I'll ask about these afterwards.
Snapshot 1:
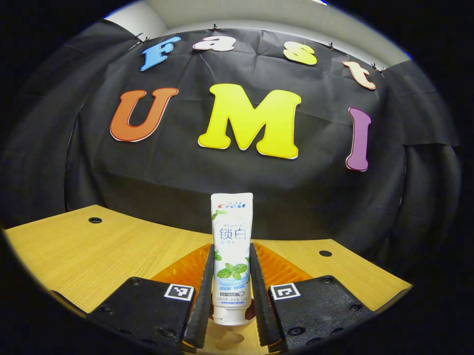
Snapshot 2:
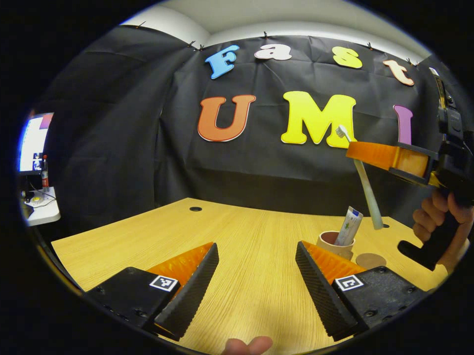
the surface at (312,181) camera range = 0.61 m
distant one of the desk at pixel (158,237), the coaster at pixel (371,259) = the desk
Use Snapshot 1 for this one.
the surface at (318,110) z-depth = 0.53 m
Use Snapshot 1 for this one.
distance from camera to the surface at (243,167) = 0.53 m
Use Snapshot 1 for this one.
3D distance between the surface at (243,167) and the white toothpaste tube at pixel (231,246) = 0.42 m
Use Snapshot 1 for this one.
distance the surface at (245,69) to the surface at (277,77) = 0.14 m
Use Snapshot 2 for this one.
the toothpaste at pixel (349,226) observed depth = 0.20 m
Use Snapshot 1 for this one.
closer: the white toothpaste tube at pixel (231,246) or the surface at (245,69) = the white toothpaste tube at pixel (231,246)
